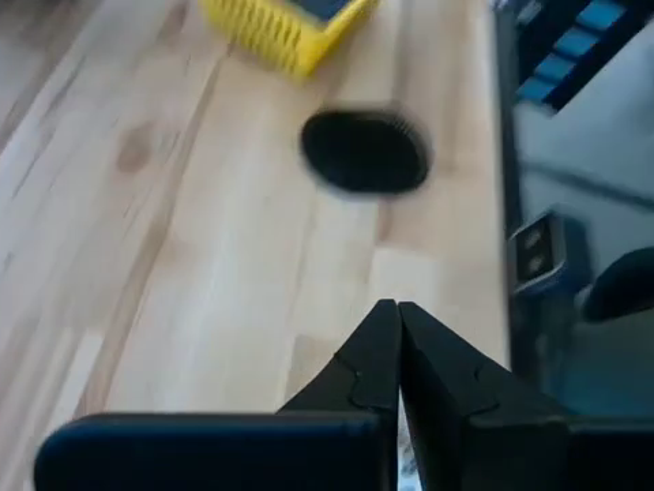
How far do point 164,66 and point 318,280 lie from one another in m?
0.183

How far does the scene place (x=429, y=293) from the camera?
0.914 feet

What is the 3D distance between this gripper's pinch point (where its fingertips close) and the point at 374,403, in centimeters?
5.1

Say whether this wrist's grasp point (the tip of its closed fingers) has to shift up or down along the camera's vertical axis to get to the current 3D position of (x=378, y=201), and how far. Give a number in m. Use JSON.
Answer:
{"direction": "up", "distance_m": 0.050}

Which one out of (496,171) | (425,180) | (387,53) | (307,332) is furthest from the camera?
(387,53)

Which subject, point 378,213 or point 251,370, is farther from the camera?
point 378,213

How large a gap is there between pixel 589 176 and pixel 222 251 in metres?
1.790

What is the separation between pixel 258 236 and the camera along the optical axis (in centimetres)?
26.9

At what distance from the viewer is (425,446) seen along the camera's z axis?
0.238 feet

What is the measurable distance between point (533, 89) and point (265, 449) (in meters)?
0.731

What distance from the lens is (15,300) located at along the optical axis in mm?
224

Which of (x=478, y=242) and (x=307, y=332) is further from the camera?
(x=478, y=242)

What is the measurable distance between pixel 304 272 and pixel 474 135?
19.0 cm

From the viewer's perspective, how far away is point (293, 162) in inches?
11.72

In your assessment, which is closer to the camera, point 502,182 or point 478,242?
point 478,242

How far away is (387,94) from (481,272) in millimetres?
157

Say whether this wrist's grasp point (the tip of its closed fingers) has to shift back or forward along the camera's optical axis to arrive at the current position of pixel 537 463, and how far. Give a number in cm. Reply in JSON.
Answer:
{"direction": "back", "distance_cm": 7.1}

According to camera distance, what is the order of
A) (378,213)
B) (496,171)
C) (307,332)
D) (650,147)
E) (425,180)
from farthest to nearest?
(650,147) → (496,171) → (425,180) → (378,213) → (307,332)

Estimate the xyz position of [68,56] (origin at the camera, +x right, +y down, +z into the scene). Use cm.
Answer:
(-16.5, -12.1, 29.3)

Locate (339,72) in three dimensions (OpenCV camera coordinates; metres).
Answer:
(0.011, -0.134, 0.345)

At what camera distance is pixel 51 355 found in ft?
0.711

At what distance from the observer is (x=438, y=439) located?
0.066 metres

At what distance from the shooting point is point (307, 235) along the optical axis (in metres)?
0.277

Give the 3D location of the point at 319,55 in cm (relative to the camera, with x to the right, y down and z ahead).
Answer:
(-0.5, -13.6, 31.7)

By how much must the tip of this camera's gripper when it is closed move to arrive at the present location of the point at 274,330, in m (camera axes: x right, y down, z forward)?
(-0.045, 0.027, 0.137)

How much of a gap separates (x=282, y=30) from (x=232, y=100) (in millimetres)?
57

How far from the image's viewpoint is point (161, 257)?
0.819 ft
